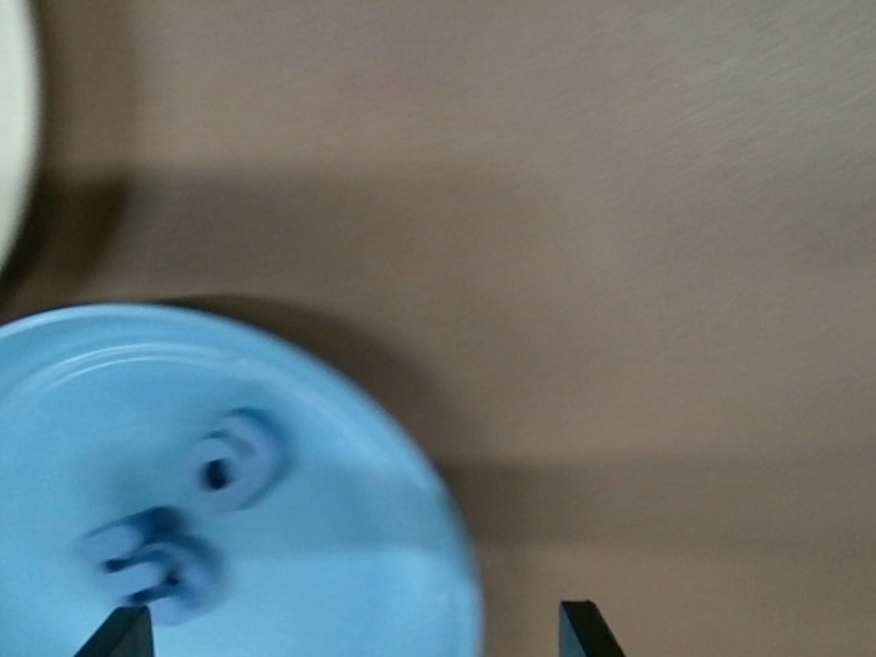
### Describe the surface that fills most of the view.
It is a plain brown, tabletop-like surface with soft shadows across it.

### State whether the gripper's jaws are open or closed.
Open, spread apart.

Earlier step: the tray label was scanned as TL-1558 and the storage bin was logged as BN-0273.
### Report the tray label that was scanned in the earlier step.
The scanned tray label was TL-1558.

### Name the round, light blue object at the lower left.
It is a light blue plate or shallow dish.

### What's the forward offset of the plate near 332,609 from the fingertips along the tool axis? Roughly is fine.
6 cm

